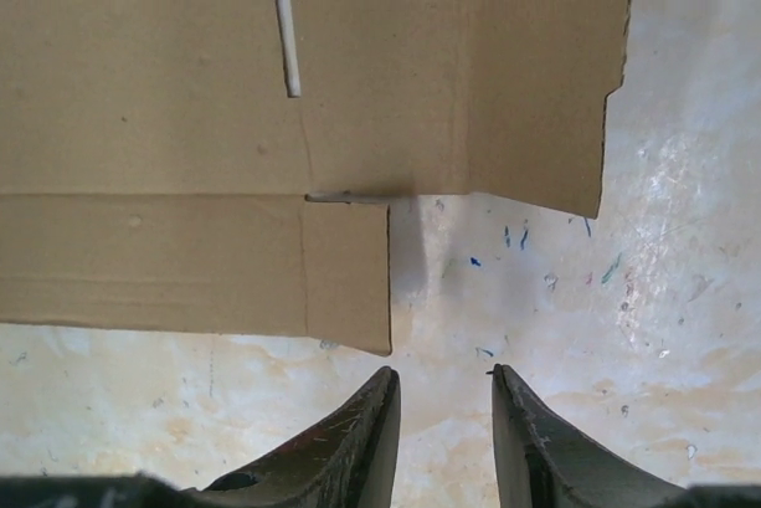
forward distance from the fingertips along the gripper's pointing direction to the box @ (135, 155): 72 mm
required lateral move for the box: left
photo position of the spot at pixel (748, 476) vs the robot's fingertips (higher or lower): lower
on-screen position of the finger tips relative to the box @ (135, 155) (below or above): below
